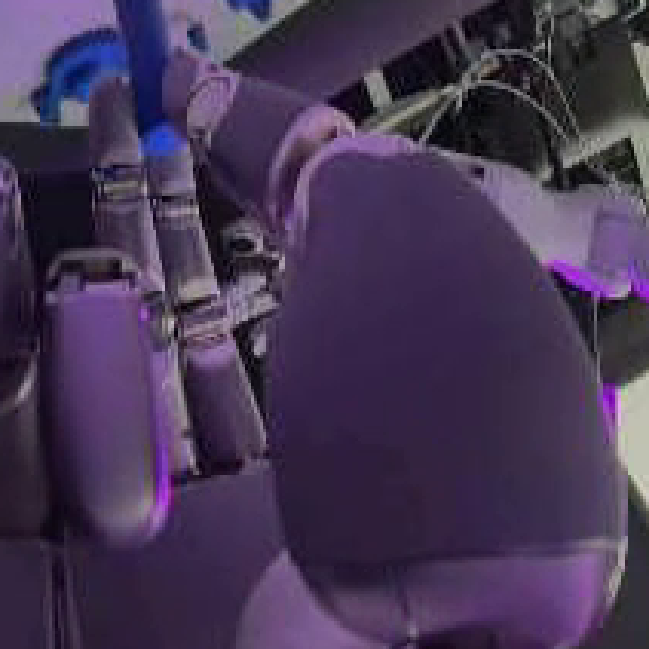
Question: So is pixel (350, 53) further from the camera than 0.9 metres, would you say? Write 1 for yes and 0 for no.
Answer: 0

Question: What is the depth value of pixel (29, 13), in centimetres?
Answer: 15.2 centimetres

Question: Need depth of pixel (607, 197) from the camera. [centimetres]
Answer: 42.8 centimetres

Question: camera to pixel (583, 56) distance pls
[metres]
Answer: 1.249 metres

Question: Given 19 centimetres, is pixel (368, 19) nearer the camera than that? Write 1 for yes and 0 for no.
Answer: 0

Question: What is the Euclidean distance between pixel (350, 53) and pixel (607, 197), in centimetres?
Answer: 36.6 centimetres

